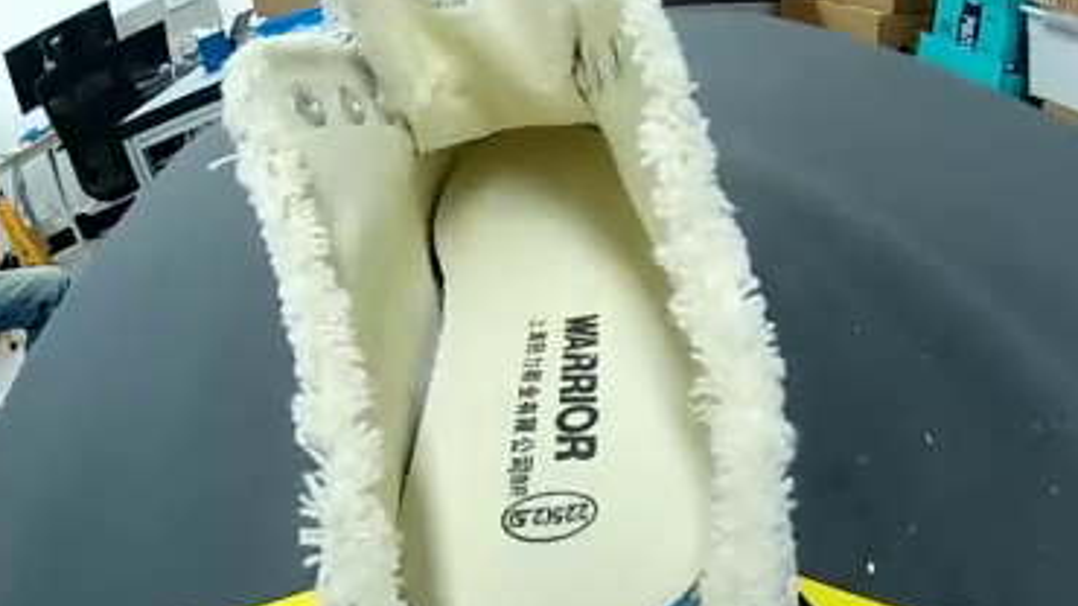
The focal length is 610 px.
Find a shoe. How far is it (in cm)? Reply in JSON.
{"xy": [540, 420], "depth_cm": 11.9}
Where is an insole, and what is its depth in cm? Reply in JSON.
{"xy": [555, 502], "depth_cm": 10.5}
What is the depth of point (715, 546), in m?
0.070
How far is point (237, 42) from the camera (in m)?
1.451
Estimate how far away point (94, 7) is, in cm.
183.5
